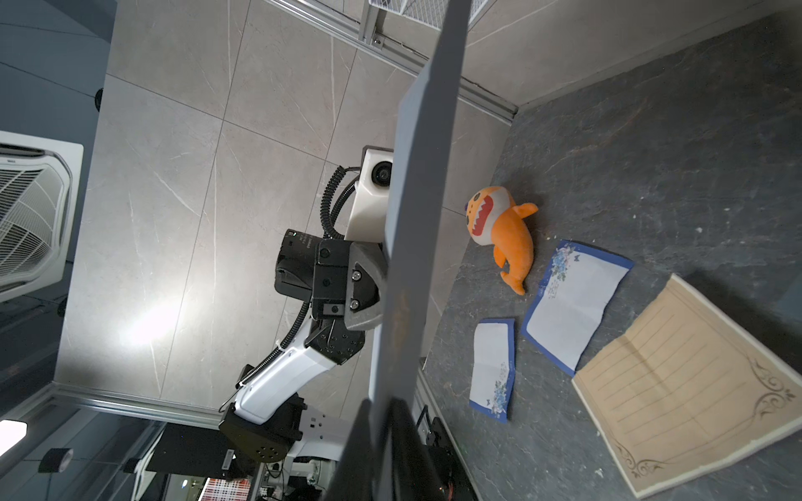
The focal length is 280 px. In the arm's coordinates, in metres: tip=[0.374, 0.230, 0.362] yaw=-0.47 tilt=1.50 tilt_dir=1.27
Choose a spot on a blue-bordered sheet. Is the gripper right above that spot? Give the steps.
Blue-bordered sheet: pixel (586, 272)
Spot straight below the gripper: right of the picture
Offset right in the picture ≈ -0.041 m
Offset up in the picture ≈ 0.272 m
Picture right, in the arm's axes = (cos(yaw), sin(yaw)) = (cos(-0.47), sin(-0.47)) = (0.892, -0.453)
Picture up, in the arm's axes = (-sin(yaw), cos(yaw)) = (0.453, 0.892)
Move = offset right × picture right + offset up × picture up = -0.041 × (0.892, -0.453) + 0.272 × (0.453, 0.892) = (0.087, 0.261) m
New position = tip + move = (0.374, 0.230) + (0.087, 0.261) = (0.461, 0.491) m
Length of the move = √(0.087² + 0.261²) = 0.275 m
Lined up (within 0.02 m)? 0.275 ≥ 0.02, so no
